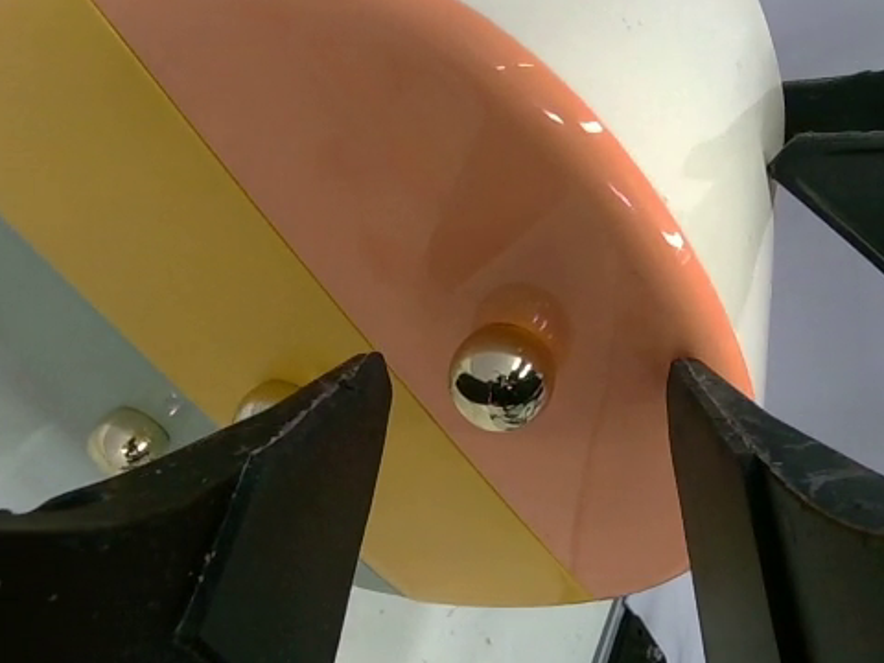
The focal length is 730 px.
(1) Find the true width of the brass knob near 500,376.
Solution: 0.022 m
